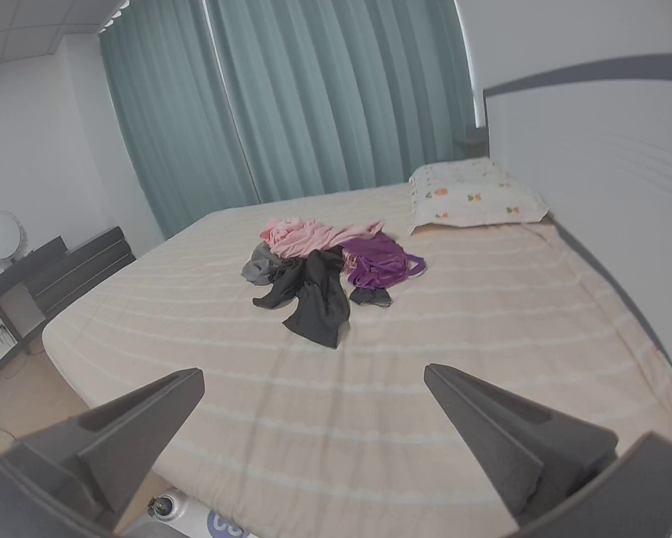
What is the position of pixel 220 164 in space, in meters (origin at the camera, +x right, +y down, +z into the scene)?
(-0.995, -0.910, 1.846)

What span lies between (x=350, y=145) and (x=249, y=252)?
111.0 cm

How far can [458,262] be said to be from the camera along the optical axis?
58.3 centimetres

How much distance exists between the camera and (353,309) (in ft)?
1.714

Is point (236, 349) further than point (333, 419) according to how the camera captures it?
Yes

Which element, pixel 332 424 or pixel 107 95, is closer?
pixel 332 424

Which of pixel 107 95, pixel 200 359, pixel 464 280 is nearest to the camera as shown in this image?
pixel 200 359

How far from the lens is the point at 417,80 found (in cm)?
124.3

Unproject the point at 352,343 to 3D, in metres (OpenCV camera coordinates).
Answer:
(0.032, 0.137, 0.443)

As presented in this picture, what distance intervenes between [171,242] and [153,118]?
5.173 ft

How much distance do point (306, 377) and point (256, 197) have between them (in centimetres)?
184.8

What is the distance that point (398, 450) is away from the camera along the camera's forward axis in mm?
269

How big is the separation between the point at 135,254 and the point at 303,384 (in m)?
2.876

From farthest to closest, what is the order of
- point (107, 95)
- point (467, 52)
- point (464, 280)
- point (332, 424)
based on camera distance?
point (107, 95)
point (467, 52)
point (464, 280)
point (332, 424)

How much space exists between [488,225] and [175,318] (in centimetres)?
99.0

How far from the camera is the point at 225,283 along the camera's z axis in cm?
72.5

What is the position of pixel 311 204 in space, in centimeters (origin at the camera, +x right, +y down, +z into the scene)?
(-13.7, -36.1, 132.9)

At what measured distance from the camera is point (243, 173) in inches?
72.66

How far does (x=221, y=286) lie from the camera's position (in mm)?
714

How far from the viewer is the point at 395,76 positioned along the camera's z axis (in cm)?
124.4

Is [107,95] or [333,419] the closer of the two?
[333,419]

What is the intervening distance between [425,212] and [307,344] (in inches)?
22.11

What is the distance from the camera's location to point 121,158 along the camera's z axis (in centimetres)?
191.7
